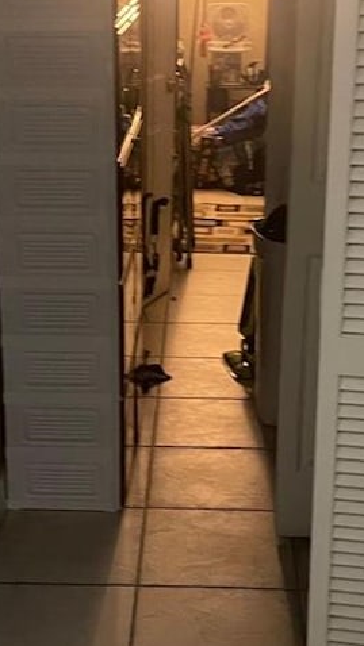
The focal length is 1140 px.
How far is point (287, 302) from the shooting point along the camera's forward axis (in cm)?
290

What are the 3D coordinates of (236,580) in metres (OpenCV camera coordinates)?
(0.14, 0.65, 2.88)

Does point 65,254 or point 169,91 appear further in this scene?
point 169,91

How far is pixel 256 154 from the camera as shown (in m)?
6.71

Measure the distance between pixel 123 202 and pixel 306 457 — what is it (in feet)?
2.74

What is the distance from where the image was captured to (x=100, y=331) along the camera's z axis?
3.06 m

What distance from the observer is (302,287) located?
2.88 meters

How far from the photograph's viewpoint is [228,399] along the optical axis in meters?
4.02

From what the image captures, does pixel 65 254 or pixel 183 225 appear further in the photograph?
pixel 183 225

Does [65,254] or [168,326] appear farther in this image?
[168,326]

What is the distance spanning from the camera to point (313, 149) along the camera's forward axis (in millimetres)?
2734

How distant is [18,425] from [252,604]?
84 cm

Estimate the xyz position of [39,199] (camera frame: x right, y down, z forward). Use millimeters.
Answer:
(-367, -320, 2945)

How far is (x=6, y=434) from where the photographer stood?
3.18 m

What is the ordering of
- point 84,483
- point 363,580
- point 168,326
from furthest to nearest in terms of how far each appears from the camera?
point 168,326 > point 84,483 > point 363,580

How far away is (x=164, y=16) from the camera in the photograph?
4621mm

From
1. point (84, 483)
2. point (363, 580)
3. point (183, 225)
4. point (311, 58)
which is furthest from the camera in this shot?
point (183, 225)

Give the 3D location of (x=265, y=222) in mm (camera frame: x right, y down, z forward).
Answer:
(256, -308, 3476)

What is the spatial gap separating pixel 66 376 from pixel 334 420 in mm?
1341

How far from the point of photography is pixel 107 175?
2910 mm

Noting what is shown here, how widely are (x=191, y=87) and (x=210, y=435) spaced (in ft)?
12.4

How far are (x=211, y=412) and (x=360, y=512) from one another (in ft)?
6.47

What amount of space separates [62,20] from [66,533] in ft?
4.44
